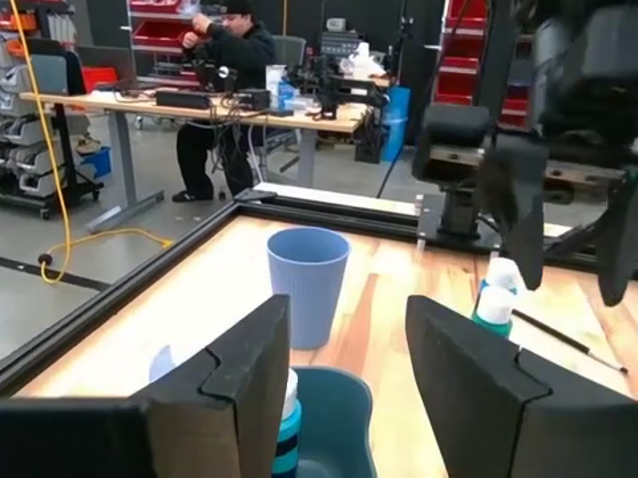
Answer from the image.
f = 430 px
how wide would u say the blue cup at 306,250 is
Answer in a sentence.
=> I'd put it at 0.064 m.
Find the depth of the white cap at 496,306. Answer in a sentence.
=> The white cap at 496,306 sits about 0.355 m away.
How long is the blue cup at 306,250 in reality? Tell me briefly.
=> Maybe 0.122 m.
